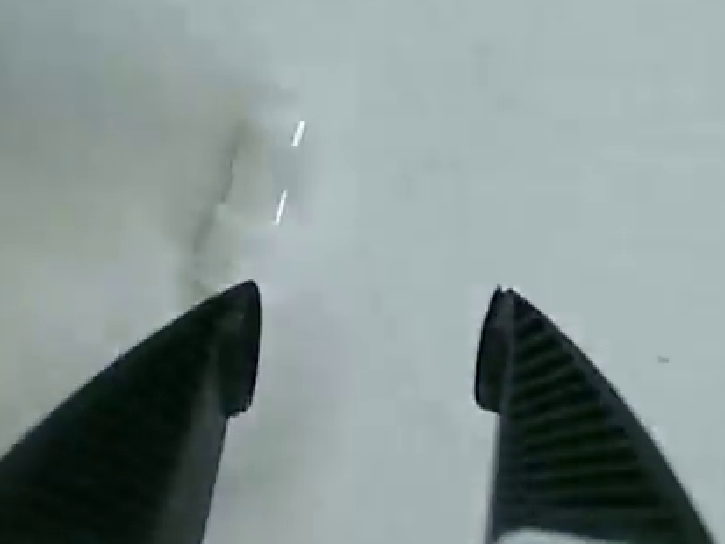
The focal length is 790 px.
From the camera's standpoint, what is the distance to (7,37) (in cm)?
16.0

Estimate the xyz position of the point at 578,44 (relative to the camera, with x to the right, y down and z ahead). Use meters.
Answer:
(0.046, -0.048, 0.168)

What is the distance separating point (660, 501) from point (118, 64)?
0.131 meters

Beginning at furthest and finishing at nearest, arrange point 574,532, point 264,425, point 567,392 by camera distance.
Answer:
point 264,425 > point 567,392 > point 574,532

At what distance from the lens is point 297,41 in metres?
0.164

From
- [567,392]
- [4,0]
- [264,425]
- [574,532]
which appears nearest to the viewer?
[574,532]

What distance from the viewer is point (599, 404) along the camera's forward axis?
105 mm

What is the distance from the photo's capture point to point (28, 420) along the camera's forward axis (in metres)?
0.189

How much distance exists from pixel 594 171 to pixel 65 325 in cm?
12.5

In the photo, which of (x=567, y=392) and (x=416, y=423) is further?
(x=416, y=423)

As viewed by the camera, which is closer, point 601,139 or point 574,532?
point 574,532

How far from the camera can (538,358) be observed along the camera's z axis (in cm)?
11.5

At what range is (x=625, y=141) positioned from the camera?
0.175 meters

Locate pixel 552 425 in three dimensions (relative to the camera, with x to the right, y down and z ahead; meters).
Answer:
(0.024, 0.019, 0.103)

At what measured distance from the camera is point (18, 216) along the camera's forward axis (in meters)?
0.172

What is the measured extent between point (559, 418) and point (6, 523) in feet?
0.219

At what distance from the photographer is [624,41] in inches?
6.64

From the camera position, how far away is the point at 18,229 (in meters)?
0.173

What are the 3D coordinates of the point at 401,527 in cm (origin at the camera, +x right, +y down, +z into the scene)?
(1.0, 6.5, 20.7)

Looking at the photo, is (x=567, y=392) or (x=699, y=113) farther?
(x=699, y=113)

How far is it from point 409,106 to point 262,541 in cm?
11.6

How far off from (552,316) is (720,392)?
1.80 inches

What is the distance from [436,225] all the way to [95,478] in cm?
10.4
